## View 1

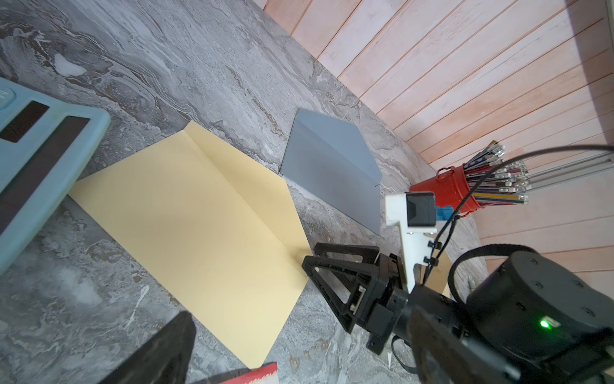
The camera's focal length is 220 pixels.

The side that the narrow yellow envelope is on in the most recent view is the left.
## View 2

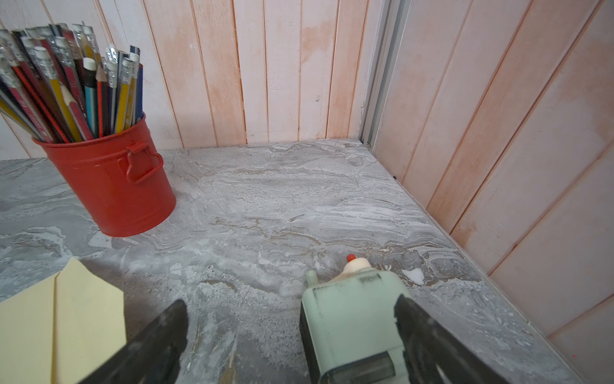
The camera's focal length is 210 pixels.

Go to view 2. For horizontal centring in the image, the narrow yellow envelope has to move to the right.
